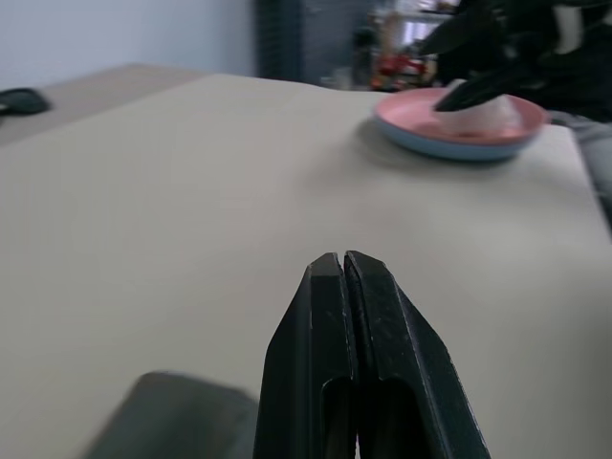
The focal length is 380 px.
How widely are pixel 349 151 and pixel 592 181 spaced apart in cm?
23.9

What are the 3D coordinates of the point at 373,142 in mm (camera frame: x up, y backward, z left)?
(101, -428, -76)

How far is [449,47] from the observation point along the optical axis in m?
0.326

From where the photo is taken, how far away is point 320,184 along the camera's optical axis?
34.5 centimetres

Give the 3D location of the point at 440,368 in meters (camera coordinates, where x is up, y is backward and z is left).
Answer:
(-0.023, -0.062, -0.022)

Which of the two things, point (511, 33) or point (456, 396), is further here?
point (511, 33)

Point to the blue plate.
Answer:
[458, 149]

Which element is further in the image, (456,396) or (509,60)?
(509,60)

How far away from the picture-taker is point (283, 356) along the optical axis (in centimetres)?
6.4

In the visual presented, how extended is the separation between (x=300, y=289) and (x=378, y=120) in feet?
1.237

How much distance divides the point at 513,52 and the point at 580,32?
0.045 meters

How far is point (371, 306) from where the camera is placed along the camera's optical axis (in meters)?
0.070

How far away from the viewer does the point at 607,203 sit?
1.091 feet

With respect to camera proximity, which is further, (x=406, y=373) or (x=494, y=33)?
(x=494, y=33)

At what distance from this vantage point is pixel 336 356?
0.061m

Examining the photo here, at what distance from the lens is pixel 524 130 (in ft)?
1.372

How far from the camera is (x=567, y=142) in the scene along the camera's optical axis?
1.435 feet
